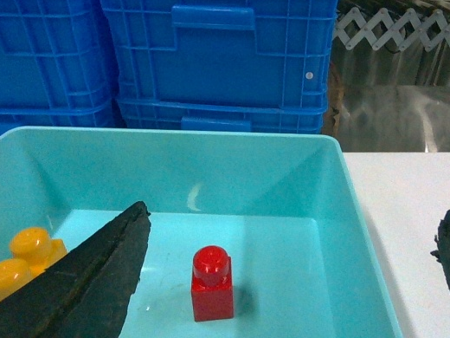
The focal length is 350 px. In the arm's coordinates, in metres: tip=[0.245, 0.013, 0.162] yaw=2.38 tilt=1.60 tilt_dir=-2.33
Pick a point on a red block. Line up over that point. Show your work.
Red block: pixel (211, 273)
Spot straight below the gripper: below the picture
Gap right in the picture ≈ -0.047 m
Gap up in the picture ≈ 0.095 m
Picture right, in the arm's axes = (cos(yaw), sin(yaw)) = (cos(2.38), sin(2.38)) = (-0.724, 0.690)
Picture up, in the arm's axes = (-sin(yaw), cos(yaw)) = (-0.690, -0.724)
Move = gap right × picture right + gap up × picture up = -0.047 × (-0.724, 0.690) + 0.095 × (-0.690, -0.724) = (-0.032, -0.101) m
Goal = tip + move = (0.245, 0.013) + (-0.032, -0.101) = (0.213, -0.088) m
Length of the move = √((-0.032)² + (-0.101)²) = 0.106 m
Lined up before moving (within 0.02 m)? 0.106 ≥ 0.02, so no
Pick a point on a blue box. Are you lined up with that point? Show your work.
Blue box: pixel (271, 198)
Spot straight below the gripper: below the picture
Gap right in the picture ≈ -0.003 m
Gap up in the picture ≈ 0.214 m
Picture right, in the arm's axes = (cos(yaw), sin(yaw)) = (cos(2.38), sin(2.38)) = (-0.724, 0.690)
Picture up, in the arm's axes = (-sin(yaw), cos(yaw)) = (-0.690, -0.724)
Move = gap right × picture right + gap up × picture up = -0.003 × (-0.724, 0.690) + 0.214 × (-0.690, -0.724) = (-0.145, -0.157) m
Goal = tip + move = (0.245, 0.013) + (-0.145, -0.157) = (0.100, -0.144) m
Length of the move = √((-0.145)² + (-0.157)²) = 0.214 m
Lined up (within 0.02 m)? 0.214 ≥ 0.02, so no
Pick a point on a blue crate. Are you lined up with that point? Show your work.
Blue crate: pixel (200, 47)
Spot straight below the gripper: below the picture
Gap right in the picture ≈ -0.101 m
Gap up in the picture ≈ 0.390 m
Picture right, in the arm's axes = (cos(yaw), sin(yaw)) = (cos(2.38), sin(2.38)) = (-0.724, 0.690)
Picture up, in the arm's axes = (-sin(yaw), cos(yaw)) = (-0.690, -0.724)
Move = gap right × picture right + gap up × picture up = -0.101 × (-0.724, 0.690) + 0.390 × (-0.690, -0.724) = (-0.196, -0.352) m
Goal = tip + move = (0.245, 0.013) + (-0.196, -0.352) = (0.049, -0.339) m
Length of the move = √((-0.196)² + (-0.352)²) = 0.403 m
Lined up (within 0.02 m)? 0.403 ≥ 0.02, so no
